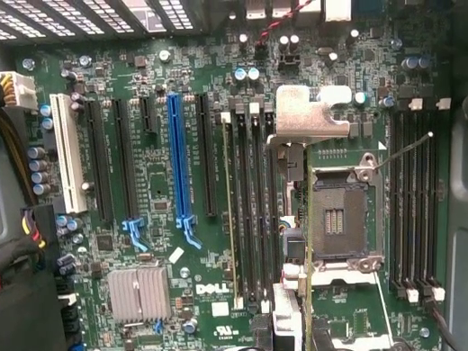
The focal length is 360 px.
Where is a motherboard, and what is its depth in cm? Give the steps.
Position in the image: (190, 218)
Endpoints: (56, 217), (447, 176)
Span in the image = sqrt((447 - 56)^2 + (217 - 176)^2) = 393 px
Physical span: about 30.5 cm
Distance = focal length * physical span / span in the image = 360 * 30.5 / 393 = 27.9 cm
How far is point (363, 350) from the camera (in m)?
0.24
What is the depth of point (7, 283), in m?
0.22
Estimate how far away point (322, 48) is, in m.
0.26
